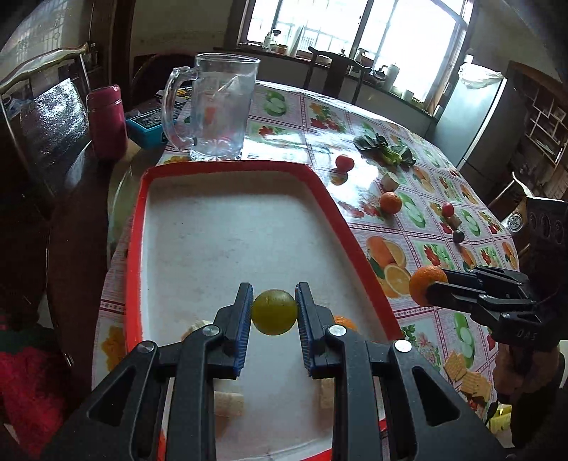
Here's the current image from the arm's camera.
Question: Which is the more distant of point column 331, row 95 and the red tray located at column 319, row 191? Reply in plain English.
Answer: It's point column 331, row 95.

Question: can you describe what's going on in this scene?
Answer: a black gripper is holding a round yellow-green item over a white tray with a red rim, on a table with a fruit-print cloth. a second gripper on the right holds an orange ball-shaped item, and small fruit-like things are scattered around the table. there's a clear pitcher behind the tray and bright windows in the background.

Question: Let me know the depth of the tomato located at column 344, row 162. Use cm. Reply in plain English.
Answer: About 34.0 centimetres.

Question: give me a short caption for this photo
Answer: two grippers sorting fruit-like items at a table

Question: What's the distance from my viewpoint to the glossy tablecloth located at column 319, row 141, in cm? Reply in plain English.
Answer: The depth is 40.0 centimetres.

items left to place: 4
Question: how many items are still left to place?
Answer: 4 items

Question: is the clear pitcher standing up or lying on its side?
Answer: it's standing upright on the table.

